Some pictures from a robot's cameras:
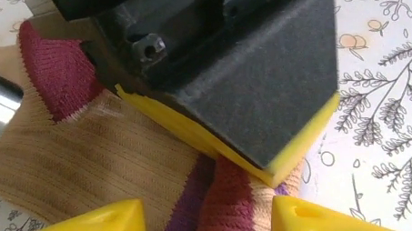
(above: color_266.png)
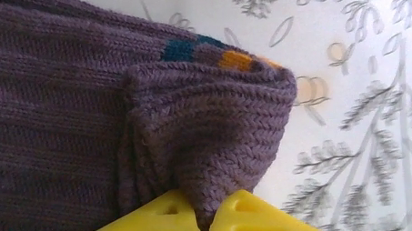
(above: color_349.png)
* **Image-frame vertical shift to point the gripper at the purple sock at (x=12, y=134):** Up
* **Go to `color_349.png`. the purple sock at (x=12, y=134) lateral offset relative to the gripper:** 50mm to the left
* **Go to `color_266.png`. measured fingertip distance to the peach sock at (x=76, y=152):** 76mm
